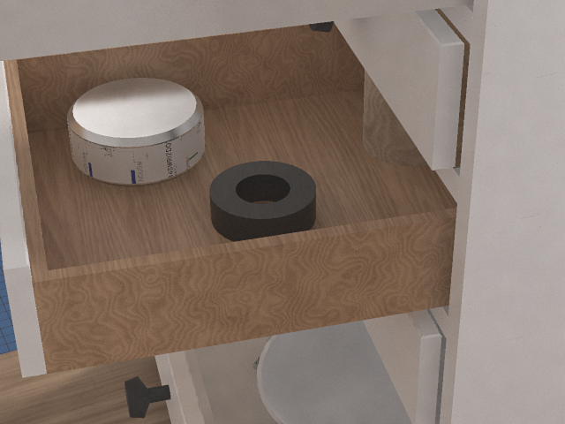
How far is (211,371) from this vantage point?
34.16 inches

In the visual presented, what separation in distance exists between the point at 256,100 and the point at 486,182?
0.932ft

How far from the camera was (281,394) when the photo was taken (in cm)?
82.0

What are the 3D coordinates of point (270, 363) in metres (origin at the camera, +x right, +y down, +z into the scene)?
(-0.008, 0.104, 0.831)

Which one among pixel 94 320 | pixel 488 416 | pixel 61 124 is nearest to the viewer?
pixel 94 320

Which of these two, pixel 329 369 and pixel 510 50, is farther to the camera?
pixel 329 369

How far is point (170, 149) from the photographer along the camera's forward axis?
737 mm

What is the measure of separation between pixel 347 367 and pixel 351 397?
3.1cm

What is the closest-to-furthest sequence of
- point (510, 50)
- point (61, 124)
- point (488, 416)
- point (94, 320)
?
point (510, 50), point (94, 320), point (488, 416), point (61, 124)

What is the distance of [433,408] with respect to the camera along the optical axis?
0.689 metres

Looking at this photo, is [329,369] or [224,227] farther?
[329,369]

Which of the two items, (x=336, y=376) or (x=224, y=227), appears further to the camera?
(x=336, y=376)

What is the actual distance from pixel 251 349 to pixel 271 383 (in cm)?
7.2

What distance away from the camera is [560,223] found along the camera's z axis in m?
0.605

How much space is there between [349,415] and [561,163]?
0.987ft

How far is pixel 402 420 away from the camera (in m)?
0.818

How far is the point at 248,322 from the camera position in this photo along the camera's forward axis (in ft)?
2.048

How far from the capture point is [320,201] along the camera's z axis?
731 mm

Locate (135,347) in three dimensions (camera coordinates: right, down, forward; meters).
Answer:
(-0.074, 0.069, 0.615)

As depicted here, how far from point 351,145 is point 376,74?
12.4 centimetres

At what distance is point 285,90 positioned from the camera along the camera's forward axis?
2.733ft

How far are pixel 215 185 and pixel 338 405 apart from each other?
205 mm

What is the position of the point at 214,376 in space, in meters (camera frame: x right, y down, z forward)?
(-0.049, 0.117, 0.863)
